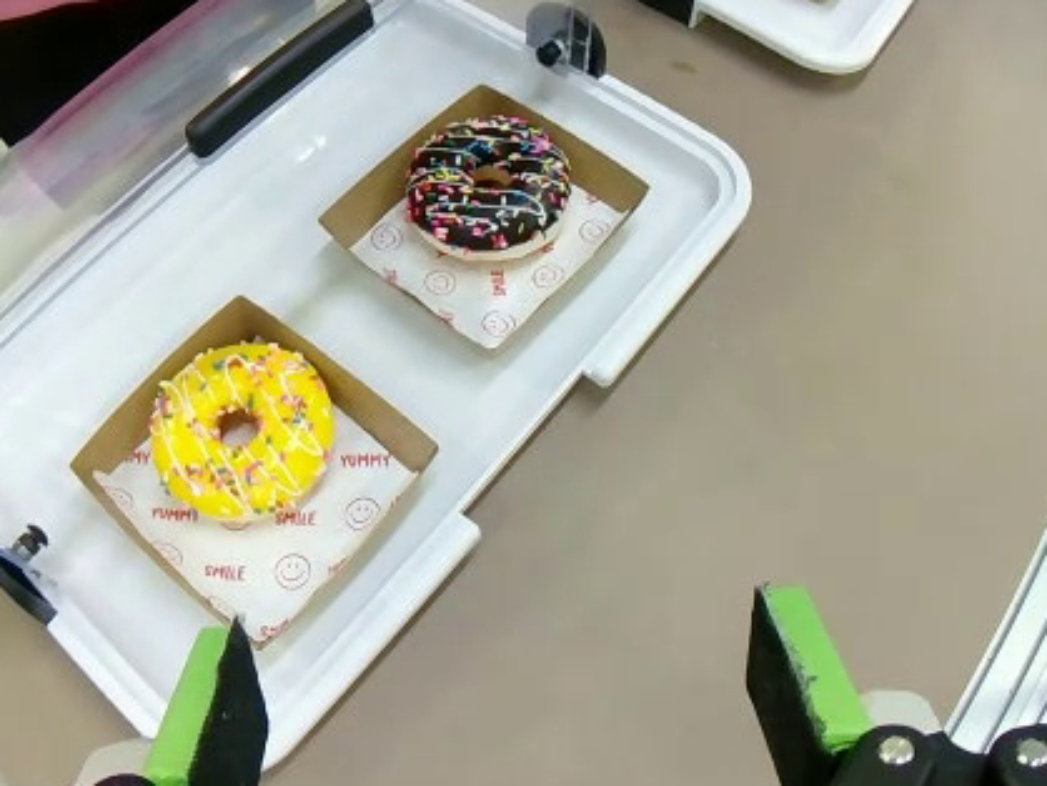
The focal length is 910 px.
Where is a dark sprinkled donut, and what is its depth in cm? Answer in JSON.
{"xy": [487, 183], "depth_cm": 49.6}
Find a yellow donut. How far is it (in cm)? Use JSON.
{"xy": [236, 386], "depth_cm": 44.4}
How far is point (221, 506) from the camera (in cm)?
42.2
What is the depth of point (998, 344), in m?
0.497
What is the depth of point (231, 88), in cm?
32.1
